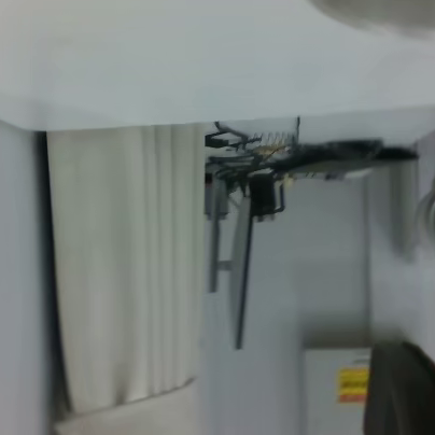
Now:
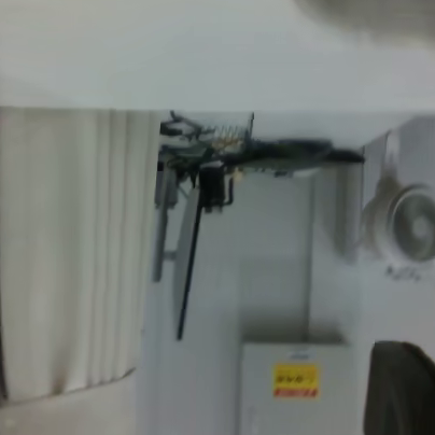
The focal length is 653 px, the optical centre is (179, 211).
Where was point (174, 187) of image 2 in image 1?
[225, 198]
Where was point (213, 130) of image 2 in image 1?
[260, 138]
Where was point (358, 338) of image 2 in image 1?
[422, 339]
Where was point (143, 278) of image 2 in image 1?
[198, 290]
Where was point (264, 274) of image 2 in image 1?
[321, 278]
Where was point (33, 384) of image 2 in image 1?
[96, 397]
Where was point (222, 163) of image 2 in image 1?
[271, 170]
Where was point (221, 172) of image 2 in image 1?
[271, 180]
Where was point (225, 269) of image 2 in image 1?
[281, 276]
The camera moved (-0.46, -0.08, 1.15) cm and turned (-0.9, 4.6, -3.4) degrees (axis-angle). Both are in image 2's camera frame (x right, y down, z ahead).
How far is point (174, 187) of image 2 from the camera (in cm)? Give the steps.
Match in image 1: (225, 198)
Lens distortion: small
With the camera's turn undone = (225, 198) rotated by (0.9, -4.6, 3.4) degrees = (174, 189)
Shift in y = 189 - 187 = 2 px, too small to triangulate
Depth ≈ 220.6 cm
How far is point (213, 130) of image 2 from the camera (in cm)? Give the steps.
Match in image 1: (260, 138)
Lens distortion: small
With the camera's turn undone = (260, 138) rotated by (0.9, -4.6, 3.4) degrees = (212, 132)
Shift in y = 132 - 130 = 2 px, too small to triangulate
Depth ≈ 144.3 cm
